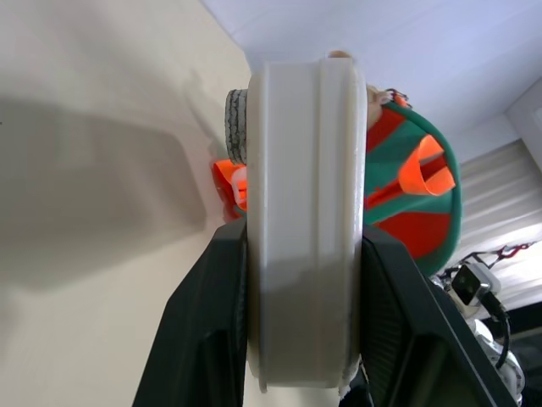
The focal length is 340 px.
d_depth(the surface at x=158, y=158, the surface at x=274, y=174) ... 188 mm
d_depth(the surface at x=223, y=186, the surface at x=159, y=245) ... 115 mm
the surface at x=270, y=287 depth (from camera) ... 75 mm
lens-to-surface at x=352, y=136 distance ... 75 mm
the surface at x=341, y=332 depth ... 75 mm
